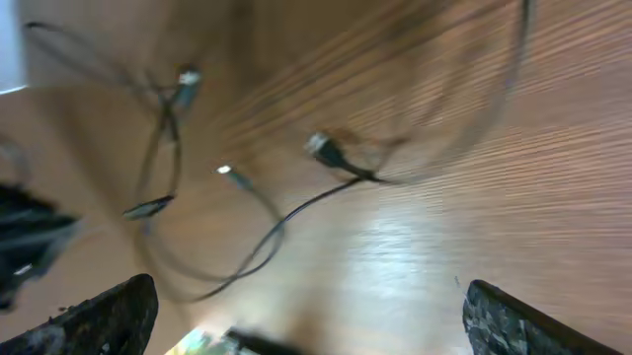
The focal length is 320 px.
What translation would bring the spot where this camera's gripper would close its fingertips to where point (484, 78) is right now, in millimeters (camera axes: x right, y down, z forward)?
(84, -83, 61)

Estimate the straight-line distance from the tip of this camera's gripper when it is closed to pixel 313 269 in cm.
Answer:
26.1

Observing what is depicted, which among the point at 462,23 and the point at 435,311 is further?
the point at 435,311

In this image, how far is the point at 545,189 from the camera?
16.2cm

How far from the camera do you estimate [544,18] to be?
0.430 feet

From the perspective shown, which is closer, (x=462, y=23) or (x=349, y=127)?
(x=462, y=23)

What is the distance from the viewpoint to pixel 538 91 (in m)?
0.144

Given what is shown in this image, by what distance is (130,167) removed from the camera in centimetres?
58.8

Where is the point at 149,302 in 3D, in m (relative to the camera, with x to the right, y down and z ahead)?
(-0.047, 0.036, 0.091)

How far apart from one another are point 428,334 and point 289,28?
10.75 inches

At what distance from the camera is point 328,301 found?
36.1 centimetres

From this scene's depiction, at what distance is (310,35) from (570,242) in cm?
19.0

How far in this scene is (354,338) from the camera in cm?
36.6

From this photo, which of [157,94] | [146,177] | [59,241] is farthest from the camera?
[146,177]

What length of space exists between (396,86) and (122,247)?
97.3cm

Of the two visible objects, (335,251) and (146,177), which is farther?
(146,177)

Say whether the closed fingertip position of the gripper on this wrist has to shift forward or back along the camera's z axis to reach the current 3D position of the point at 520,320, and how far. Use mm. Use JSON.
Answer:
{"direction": "back", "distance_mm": 24}

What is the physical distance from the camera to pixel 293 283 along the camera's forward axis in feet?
1.290

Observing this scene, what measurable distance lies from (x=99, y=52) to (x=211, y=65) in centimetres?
25.8

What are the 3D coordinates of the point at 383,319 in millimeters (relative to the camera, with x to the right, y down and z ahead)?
(68, 139, 310)

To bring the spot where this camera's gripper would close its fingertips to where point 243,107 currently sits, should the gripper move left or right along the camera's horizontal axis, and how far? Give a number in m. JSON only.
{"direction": "left", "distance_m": 0.063}

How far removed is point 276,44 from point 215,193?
0.780 ft

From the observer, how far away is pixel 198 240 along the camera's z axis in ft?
1.774

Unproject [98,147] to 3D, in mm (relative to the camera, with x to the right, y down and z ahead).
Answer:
(-457, -62, 676)

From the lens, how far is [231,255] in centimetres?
48.2

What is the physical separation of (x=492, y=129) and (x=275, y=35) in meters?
0.154

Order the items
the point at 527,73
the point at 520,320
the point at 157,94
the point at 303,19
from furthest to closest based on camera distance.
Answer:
1. the point at 157,94
2. the point at 303,19
3. the point at 527,73
4. the point at 520,320
